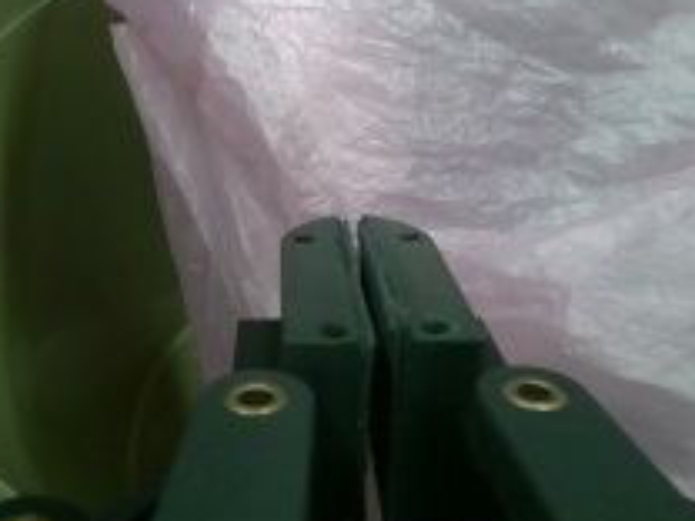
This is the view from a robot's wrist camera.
Prompt: Which is farther from the spot the photo was taken from, the spot at pixel [95, 352] or the spot at pixel [506, 192]?
A. the spot at pixel [506, 192]
B. the spot at pixel [95, 352]
Response: B.

Prompt: Which is farther from the spot the photo was taken from, the spot at pixel [375, 265] or the spot at pixel [35, 225]?
A. the spot at pixel [35, 225]
B. the spot at pixel [375, 265]
Response: A.

Prompt: Which is farther from the spot the photo was taken from, the spot at pixel [526, 312] or the spot at pixel [228, 111]?
A. the spot at pixel [526, 312]
B. the spot at pixel [228, 111]
Response: B.

Prompt: Depth estimate for the spot at pixel [305, 208], please.
A. 8.2 centimetres
B. 14.2 centimetres
Response: B.

Prompt: Estimate the true distance between the spot at pixel [228, 111] and the spot at pixel [35, 225].
A. 8.5 centimetres
B. 15.2 centimetres
Response: A.

Prompt: What's the straight distance from the spot at pixel [375, 265] over to the spot at pixel [95, 352]?
A. 30.6 centimetres
B. 5.9 centimetres
C. 10.2 centimetres
D. 17.6 centimetres
Response: D.

Prompt: How far is it from the spot at pixel [305, 208] over to the spot at pixel [506, 192]?
A. 21.2 centimetres
B. 9.7 centimetres
C. 4.5 centimetres
Response: C.

